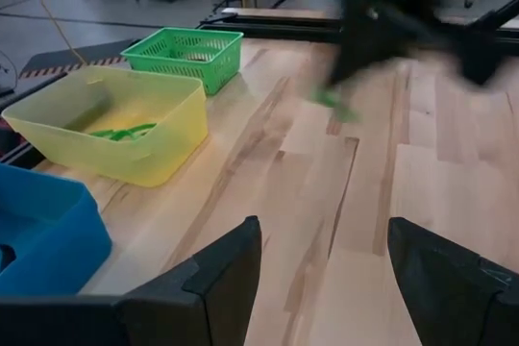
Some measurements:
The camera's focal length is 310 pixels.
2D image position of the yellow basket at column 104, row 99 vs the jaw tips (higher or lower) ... higher
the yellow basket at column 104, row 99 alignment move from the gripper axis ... 276 millimeters left; 9 millimeters up
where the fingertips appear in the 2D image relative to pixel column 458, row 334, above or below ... above
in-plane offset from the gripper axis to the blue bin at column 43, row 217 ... 254 millimeters left; 83 millimeters down
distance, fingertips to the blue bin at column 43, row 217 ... 315 millimeters
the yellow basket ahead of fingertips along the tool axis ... 335 millimeters
